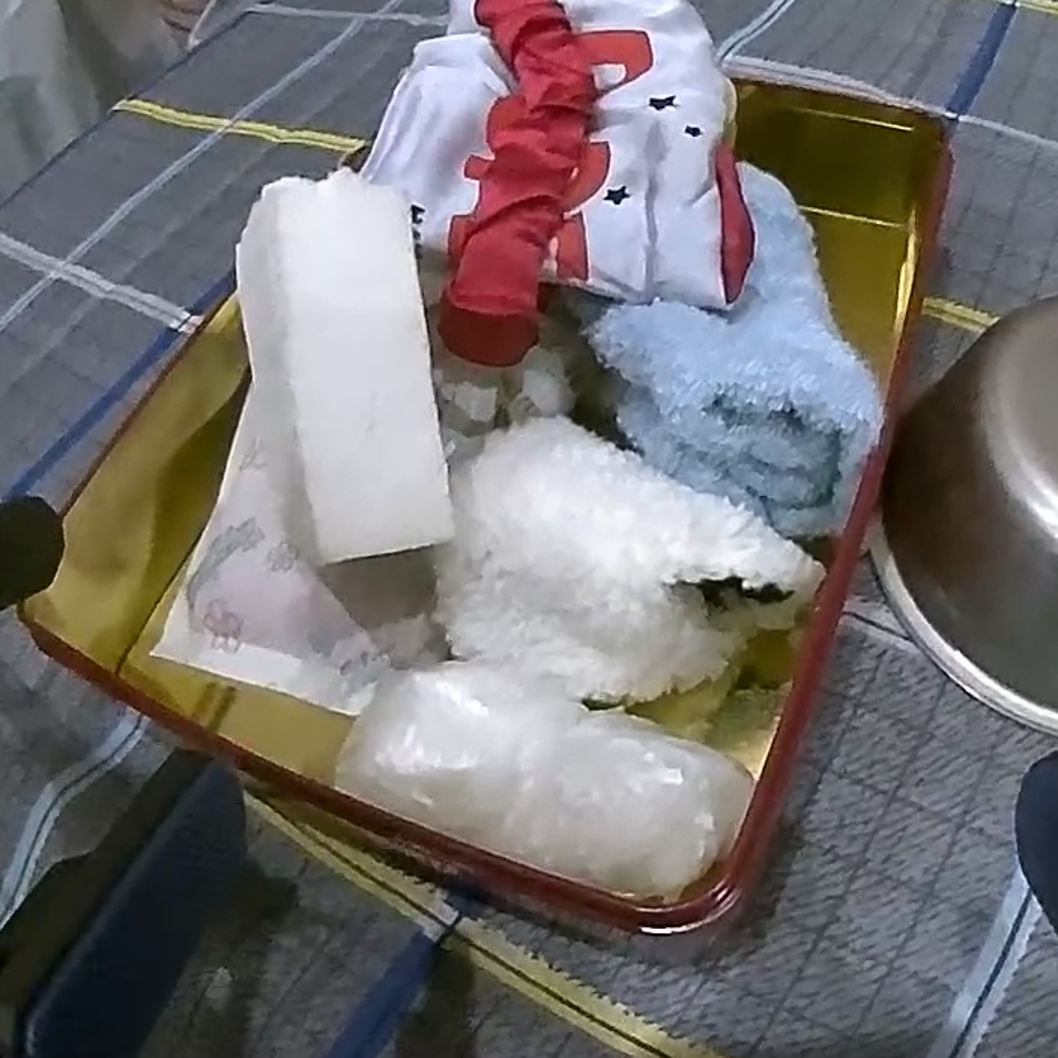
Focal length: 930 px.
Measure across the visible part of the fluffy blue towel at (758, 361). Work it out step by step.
Physical size ≈ 4.8 cm
Edges: (617, 422), (836, 328)
Size in the image = √((836 − 617)² + (422 − 328)²) = 238 px
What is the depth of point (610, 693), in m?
0.184
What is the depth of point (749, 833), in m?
0.142
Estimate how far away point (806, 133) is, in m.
0.277
